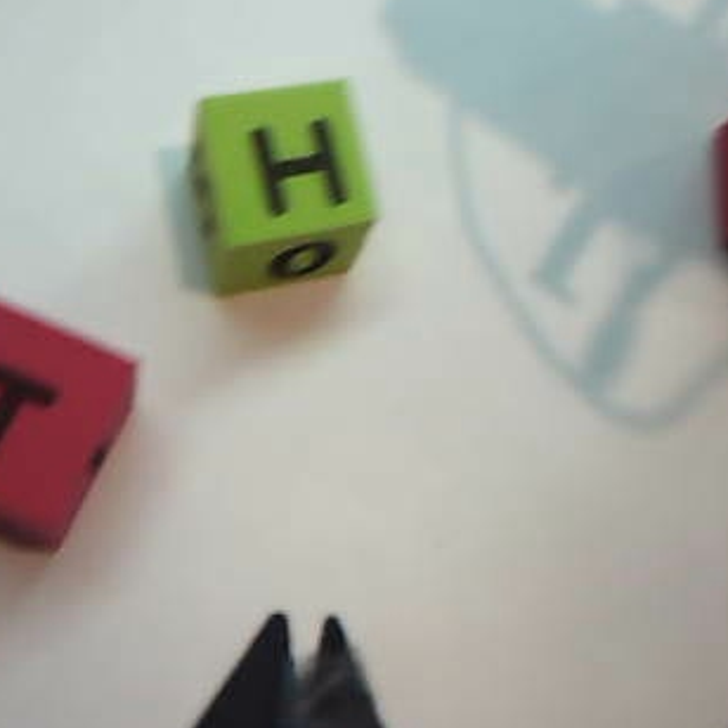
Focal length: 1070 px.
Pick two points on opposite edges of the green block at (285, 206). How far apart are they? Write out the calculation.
True size ≈ 6.7 cm
Opposite edges: (264, 90), (299, 280)
Size in pixels = √((299 - 264)² + (280 - 90)²) = 193 px
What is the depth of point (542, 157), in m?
0.424
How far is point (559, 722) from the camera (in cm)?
34.9
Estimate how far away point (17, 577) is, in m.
0.326
